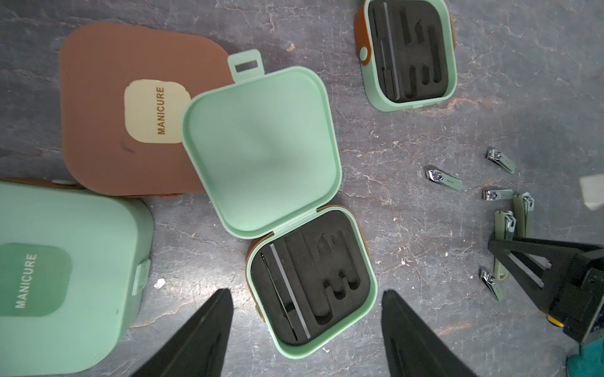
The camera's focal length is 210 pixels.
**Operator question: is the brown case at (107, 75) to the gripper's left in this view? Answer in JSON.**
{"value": true}

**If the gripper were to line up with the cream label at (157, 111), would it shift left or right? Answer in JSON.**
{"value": "left"}

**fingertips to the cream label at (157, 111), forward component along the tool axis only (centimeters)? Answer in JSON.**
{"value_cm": 8.7}

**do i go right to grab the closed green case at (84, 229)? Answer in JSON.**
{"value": false}

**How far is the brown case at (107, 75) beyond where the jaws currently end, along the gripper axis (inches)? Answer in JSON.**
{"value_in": 3.5}

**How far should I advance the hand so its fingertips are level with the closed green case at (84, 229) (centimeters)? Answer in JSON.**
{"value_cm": 4.3}

